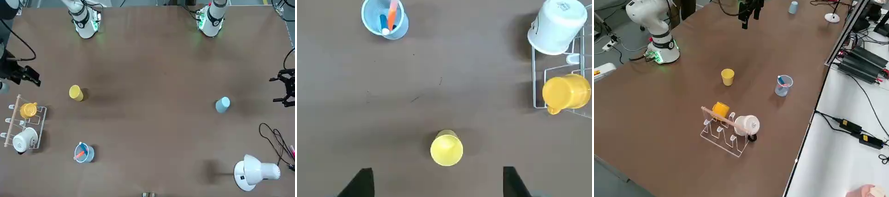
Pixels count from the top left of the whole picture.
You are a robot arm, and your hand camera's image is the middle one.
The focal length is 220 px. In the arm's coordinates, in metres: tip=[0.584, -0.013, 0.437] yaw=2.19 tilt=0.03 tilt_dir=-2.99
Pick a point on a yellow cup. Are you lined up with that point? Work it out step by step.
Yellow cup: at (446, 148)
Going straight down, the gripper lands at: (447, 97)
Gap right in the image ≈ -0.003 m
Gap up in the image ≈ -0.122 m
Image right, in the arm's axes = (cos(yaw), sin(yaw)) = (cos(2.19), sin(2.19)) = (-0.580, 0.814)
Image up, in the arm's axes = (-sin(yaw), cos(yaw)) = (-0.814, -0.580)
Move = gap right · image right + gap up · image up = -0.003 · (-0.580, 0.814) + (-0.122) · (-0.814, -0.580) = (0.101, 0.068) m
Target = tip + move = (0.584, -0.013) + (0.101, 0.068) = (0.685, 0.055) m
Distance to move = √(0.101² + 0.068²) = 0.122 m
Lined up (within 0.02 m)? 0.122 ≥ 0.02, so no
